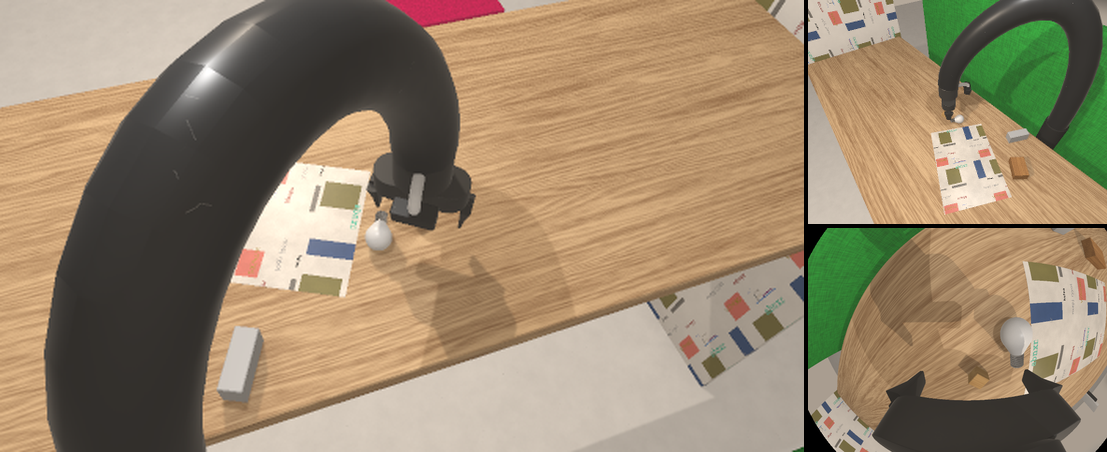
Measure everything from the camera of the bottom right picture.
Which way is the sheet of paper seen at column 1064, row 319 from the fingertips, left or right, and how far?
Right by 5.6 inches.
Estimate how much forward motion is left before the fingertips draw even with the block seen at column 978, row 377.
About 0.5 inches.
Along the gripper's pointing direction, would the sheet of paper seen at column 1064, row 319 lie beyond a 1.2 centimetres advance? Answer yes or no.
Yes.
